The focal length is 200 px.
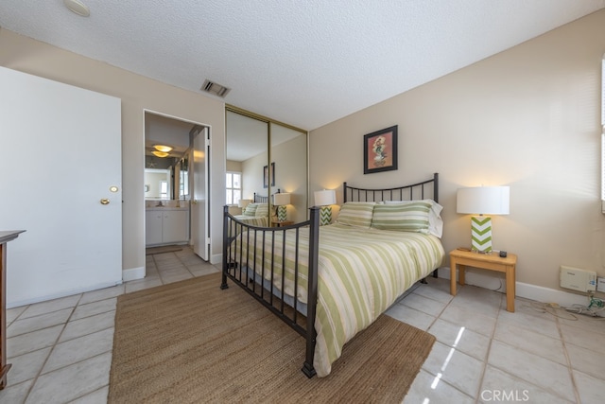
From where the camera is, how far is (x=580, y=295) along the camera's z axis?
5.70ft

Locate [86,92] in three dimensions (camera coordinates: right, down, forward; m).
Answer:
(-2.28, -1.16, 2.15)

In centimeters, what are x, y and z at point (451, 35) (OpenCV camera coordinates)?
(141, -158, 193)

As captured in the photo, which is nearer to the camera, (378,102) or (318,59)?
(318,59)

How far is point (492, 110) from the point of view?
7.18 feet

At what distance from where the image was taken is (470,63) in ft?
7.59

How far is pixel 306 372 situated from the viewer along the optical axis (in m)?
1.10

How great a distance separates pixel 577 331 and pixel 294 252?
2.11 metres

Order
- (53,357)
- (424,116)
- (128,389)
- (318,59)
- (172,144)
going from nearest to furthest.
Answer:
(128,389)
(53,357)
(318,59)
(424,116)
(172,144)

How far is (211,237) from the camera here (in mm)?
3143

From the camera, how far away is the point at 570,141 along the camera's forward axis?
70.7 inches

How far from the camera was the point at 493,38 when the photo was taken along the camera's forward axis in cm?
196

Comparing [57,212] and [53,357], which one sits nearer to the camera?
[53,357]

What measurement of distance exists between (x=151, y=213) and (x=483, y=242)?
5.35 m

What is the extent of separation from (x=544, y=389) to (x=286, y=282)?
1.43 meters

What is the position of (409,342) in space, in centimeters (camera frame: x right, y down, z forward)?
(73, 95, 139)

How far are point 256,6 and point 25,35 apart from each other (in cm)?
236

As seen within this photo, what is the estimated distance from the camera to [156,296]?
2.04m

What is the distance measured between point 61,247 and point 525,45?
197 inches

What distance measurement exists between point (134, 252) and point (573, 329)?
4.21 metres

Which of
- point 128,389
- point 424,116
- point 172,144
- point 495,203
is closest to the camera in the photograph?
point 128,389

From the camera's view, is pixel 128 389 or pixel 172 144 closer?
pixel 128 389

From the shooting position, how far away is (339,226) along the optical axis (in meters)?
2.86
